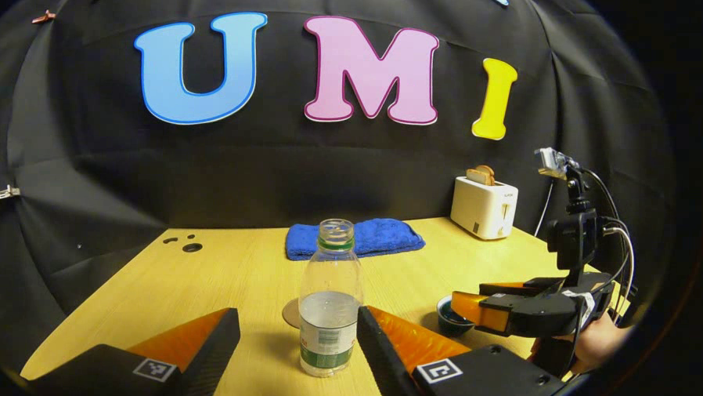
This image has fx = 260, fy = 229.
the point at (194, 357) depth ... 7.0 centimetres
the point at (214, 176) depth ... 54.8 centimetres
the point at (290, 292) depth ... 41.8 centimetres
the point at (207, 82) depth ... 44.4 centimetres
the point at (200, 254) depth ... 50.1 centimetres
the point at (459, 212) depth ... 74.8 centimetres
